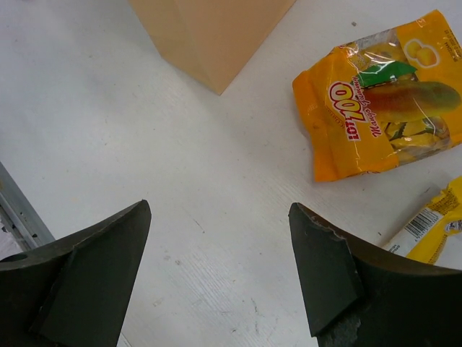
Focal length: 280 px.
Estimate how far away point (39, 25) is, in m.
0.45
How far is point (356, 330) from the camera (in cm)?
7.3
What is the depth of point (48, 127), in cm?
40.9
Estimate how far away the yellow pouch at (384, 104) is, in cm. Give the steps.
Real span ~ 13.6 cm
Endpoints: (360, 39), (406, 163)
Apparent span = sqrt((406 - 360)**2 + (163 - 39)**2) = 132 px
Distance = focal length * real span / apparent span = 280 * 13.6 / 132 = 28.8 cm
